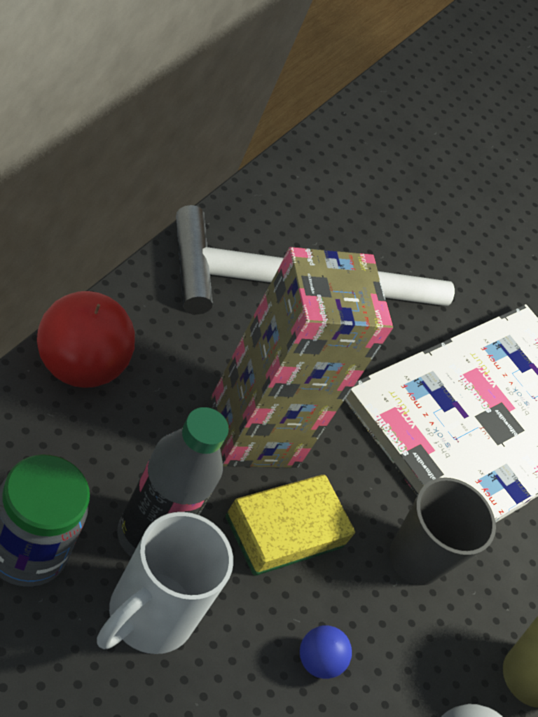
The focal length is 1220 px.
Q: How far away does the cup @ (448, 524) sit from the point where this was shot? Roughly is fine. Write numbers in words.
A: one hundred three centimetres
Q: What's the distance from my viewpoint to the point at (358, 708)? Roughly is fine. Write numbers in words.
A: ninety-four centimetres
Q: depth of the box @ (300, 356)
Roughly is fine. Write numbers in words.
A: ninety-one centimetres
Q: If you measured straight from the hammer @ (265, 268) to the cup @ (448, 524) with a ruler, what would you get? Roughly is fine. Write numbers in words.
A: thirty centimetres
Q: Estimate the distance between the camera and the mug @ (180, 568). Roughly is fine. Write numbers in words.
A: ninety-three centimetres
